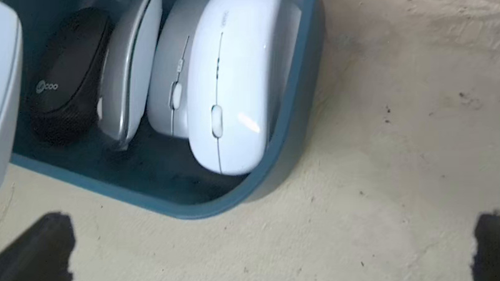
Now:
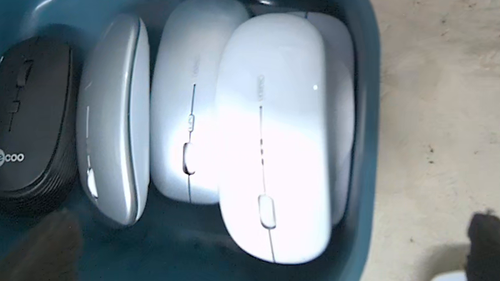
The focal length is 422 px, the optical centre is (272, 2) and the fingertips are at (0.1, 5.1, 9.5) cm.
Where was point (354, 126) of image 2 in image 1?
[299, 61]
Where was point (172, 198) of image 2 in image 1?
[160, 132]
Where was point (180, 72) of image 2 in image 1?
[181, 29]
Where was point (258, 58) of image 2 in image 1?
out of view
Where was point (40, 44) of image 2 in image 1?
[89, 11]
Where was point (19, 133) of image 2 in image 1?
[59, 69]
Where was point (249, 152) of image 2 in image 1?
[208, 69]
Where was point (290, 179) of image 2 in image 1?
[237, 94]
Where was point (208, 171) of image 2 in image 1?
[184, 100]
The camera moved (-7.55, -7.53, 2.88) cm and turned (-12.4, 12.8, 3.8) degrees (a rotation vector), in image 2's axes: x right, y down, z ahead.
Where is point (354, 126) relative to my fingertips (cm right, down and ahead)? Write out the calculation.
Same point in image 1: (299, 61)
Lens distortion: small
Corrected for the turn = (299, 61) rotated by (12.4, -12.8, -3.8) degrees = (205, -30)
Parallax in y = -30 − 126 = -156 px
Pixels from centre = -30 − 2 = -32 px
Depth = (focal length × move down − pixels from centre × move ahead) ÷ parallax = (422 × (-7.53) − (-32) × 2.88) ÷ (-156) = (-3177.66 − (-92.16)) ÷ (-156) = -3085.5 ÷ (-156) = 19.8 cm
Right of the camera ≈ 3.8 cm
Down from the camera ≈ 5.4 cm
Offset = (right, down, depth) − fingertips = (3.8, 5.4, 19.8) − (0.1, 5.1, 9.5) = (3.7, 0.3, 10.3) cm
Would the fingertips close on that exact spot? no
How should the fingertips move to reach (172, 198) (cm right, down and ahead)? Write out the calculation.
Same point in image 1: (160, 132)
Lens distortion: small
Corrected for the turn = (160, 132) rotated by (12.4, -12.8, -3.8) degrees = (65, 54)
Parallax in y = 54 − 198 = -144 px
Pixels from centre = 54 − 2 = 52 px
Depth = (focal length × move down − pixels from centre × move ahead) ÷ parallax = (422 × (-7.53) − 52 × 2.88) ÷ (-144) = (-3177.66 − 149.76) ÷ (-144) = -3327.42 ÷ (-144) = 23.1 cm
Right of the camera ≈ -5.5 cm
Down from the camera ≈ 10.0 cm
Offset = (right, down, depth) − fingertips = (-5.5, 10.0, 23.1) − (0.1, 5.1, 9.5) = (-5.6, 4.9, 13.6) cm
Would the fingertips close on that exact spot? no
